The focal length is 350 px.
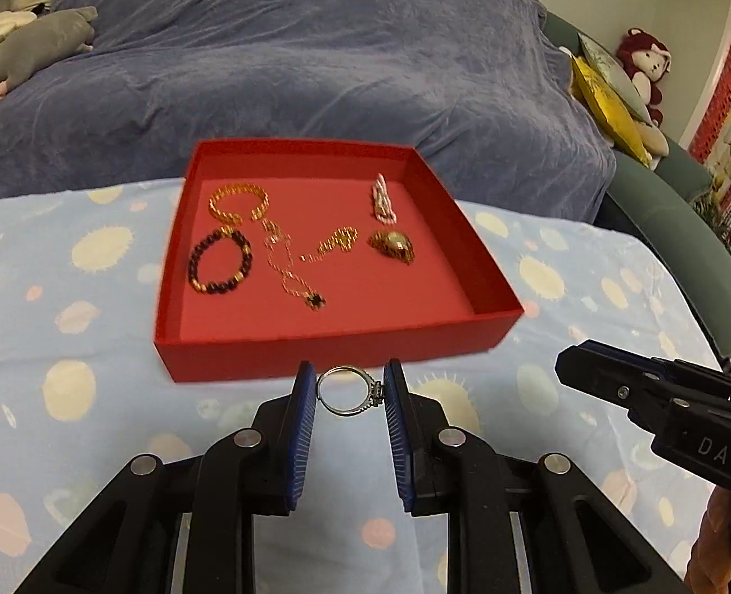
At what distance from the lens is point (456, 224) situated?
30.9 centimetres

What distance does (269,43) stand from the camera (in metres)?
0.775

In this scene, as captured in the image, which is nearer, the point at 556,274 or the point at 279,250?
the point at 279,250

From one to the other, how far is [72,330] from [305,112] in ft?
2.115

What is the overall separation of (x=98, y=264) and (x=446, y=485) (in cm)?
30.3

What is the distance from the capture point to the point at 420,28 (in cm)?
91.1

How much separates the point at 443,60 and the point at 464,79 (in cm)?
11.5

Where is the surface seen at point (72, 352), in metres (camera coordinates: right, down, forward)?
(-0.205, 0.041, 0.179)

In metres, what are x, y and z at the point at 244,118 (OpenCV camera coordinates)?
(-0.254, -0.379, 0.639)

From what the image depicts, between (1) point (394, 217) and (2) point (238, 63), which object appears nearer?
(1) point (394, 217)

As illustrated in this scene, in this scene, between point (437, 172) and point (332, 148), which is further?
point (437, 172)

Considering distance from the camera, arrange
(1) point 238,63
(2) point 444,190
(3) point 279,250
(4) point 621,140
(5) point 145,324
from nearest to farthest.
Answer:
(5) point 145,324 < (3) point 279,250 < (2) point 444,190 < (1) point 238,63 < (4) point 621,140

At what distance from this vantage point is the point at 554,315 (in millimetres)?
320

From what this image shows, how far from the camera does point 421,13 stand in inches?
35.41

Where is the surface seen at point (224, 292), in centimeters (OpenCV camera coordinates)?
(-10.6, -0.3, 24.9)

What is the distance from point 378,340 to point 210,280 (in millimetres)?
142

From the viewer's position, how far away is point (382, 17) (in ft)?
2.814

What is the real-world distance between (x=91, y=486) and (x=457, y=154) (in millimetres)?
904

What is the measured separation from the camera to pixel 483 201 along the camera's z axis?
2.889 feet

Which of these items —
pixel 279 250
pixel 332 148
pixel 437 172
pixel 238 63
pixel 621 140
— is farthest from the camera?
pixel 621 140

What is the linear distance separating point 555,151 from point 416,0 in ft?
2.327

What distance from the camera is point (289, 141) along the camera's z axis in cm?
33.0

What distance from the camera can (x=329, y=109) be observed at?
67.6cm
